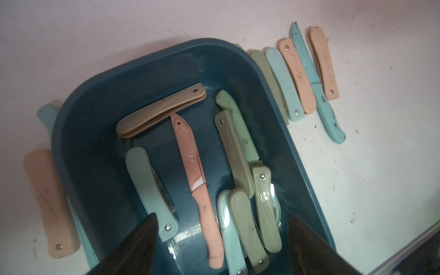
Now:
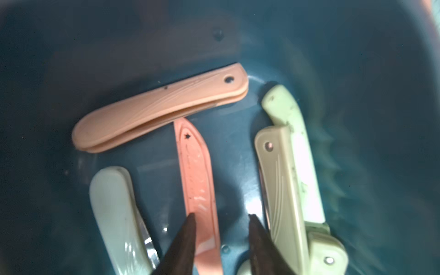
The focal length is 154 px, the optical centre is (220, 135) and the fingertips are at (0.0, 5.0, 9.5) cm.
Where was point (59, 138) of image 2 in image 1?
[107, 132]
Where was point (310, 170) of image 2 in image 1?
[245, 130]
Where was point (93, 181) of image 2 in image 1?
[127, 154]
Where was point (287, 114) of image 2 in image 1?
[228, 103]
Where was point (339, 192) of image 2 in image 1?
[262, 139]
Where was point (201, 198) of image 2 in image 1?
[191, 156]
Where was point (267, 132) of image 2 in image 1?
[219, 114]
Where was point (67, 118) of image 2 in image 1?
[111, 122]
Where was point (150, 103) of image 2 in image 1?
[156, 107]
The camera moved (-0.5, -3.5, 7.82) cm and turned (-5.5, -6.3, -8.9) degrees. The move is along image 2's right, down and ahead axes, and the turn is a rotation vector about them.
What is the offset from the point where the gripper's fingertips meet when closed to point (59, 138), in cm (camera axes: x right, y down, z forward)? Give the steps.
Same point in image 1: (107, 132)
Lens distortion: small
Corrected for the turn = (107, 132) rotated by (5.5, 6.3, 8.9) degrees = (133, 103)
Disparity in x = 133 - 59 = 74 px
Pixels from centre = 133 - 220 = -87 px
Depth = (focal length · move right - pixels from centre · move ahead) / disparity = (154 · (-0.5) - (-87) · 7.82) / 74 = (-77 - (-680.34)) / 74 = 603.34 / 74 = 8.2 cm
Right of the camera = (x - centre x) · depth / focal length = (59 - 220) · 8.2 / 154 = -8.6 cm
Down from the camera = (y - centre y) · depth / focal length = (138 - 135) · 8.2 / 154 = 0.2 cm
From the fingertips = (right, down, depth) - fingertips = (-8.6, 0.2, 8.2) - (0.0, 5.0, 9.5) = (-8.6, -4.8, -1.3) cm
Between the fingers? no
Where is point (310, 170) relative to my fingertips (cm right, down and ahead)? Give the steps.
Same point in image 1: (245, 130)
Lens distortion: small
Corrected for the turn = (245, 130) rotated by (5.5, 6.3, 8.9) degrees = (265, 120)
Disparity in y = 120 - 170 = -50 px
Pixels from centre = 120 - 135 = -15 px
Depth = (focal length · move down - pixels from centre · move ahead) / disparity = (154 · (-3.5) - (-15) · 7.82) / (-50) = (-539 - (-117.3)) / (-50) = -421.7 / (-50) = 8.4 cm
Right of the camera = (x - centre x) · depth / focal length = (310 - 220) · 8.4 / 154 = 4.9 cm
Down from the camera = (y - centre y) · depth / focal length = (170 - 135) · 8.4 / 154 = 1.9 cm
From the fingertips = (right, down, depth) - fingertips = (4.9, 1.9, 8.4) - (0.0, 5.0, 9.5) = (4.9, -3.1, -1.1) cm
Between the fingers? no
